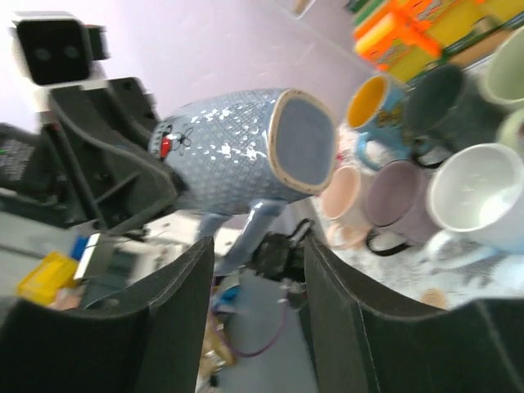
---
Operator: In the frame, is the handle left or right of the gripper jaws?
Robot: right
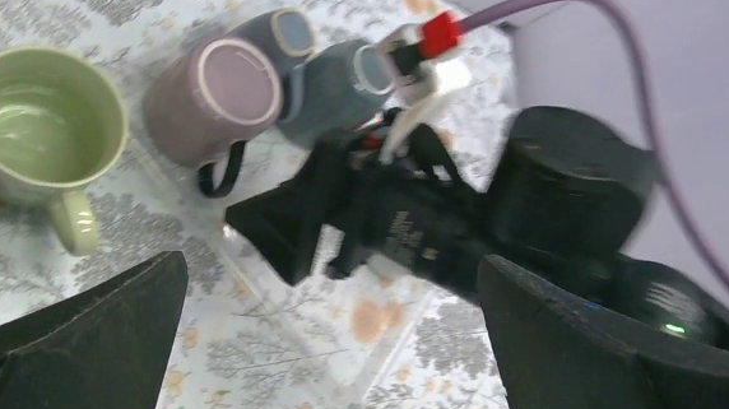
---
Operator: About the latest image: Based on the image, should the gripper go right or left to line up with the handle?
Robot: left
